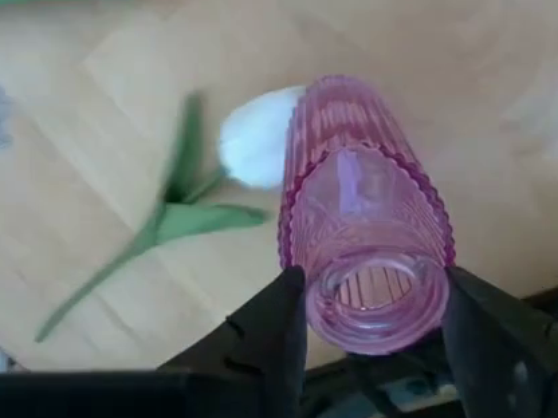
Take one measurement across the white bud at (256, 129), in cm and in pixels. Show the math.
Physical size ≈ 3.8 cm
Edge pixels: (243, 184), (266, 92)
Size in pixels = √((266 - 243)² + (184 - 92)²) = 95 px
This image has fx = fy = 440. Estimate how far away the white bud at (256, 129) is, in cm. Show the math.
Distance = focal length × physical size / size in pixels = 440 × 3.8 / 95 = 17.6 cm
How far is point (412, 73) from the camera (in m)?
0.171
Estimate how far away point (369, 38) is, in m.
0.167
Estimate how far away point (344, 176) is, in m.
0.107
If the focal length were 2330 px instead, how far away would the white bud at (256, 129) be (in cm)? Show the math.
Distance = focal length × physical size / size in pixels = 2330 × 3.8 / 95 = 93.2 cm
